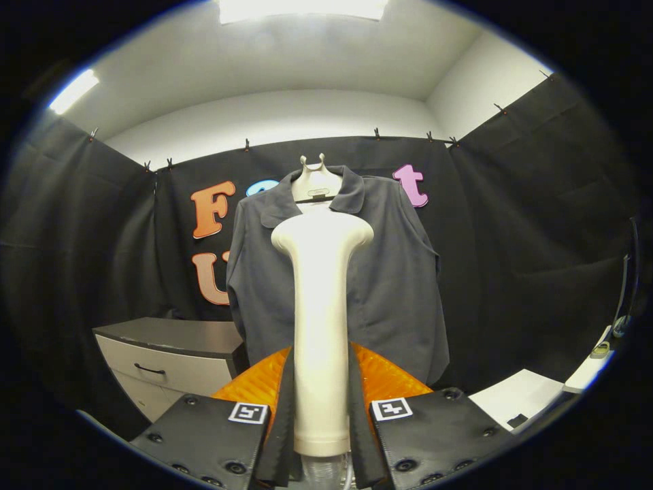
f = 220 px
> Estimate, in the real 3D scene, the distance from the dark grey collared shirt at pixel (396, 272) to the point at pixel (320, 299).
Roughly 33.0 cm.
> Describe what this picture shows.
A gripper holds a cream-coloured plastic device in front of a dark grey collared garment hanging against black curtains decorated with colourful letters.
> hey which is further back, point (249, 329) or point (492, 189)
Point (492, 189) sits farther back.
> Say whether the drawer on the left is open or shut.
shut
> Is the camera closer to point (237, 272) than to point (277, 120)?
yep
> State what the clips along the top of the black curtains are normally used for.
holding fabric in place
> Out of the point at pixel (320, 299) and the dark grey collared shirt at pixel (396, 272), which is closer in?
The point at pixel (320, 299) is in front.
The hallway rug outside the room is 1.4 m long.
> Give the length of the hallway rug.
1.4 m
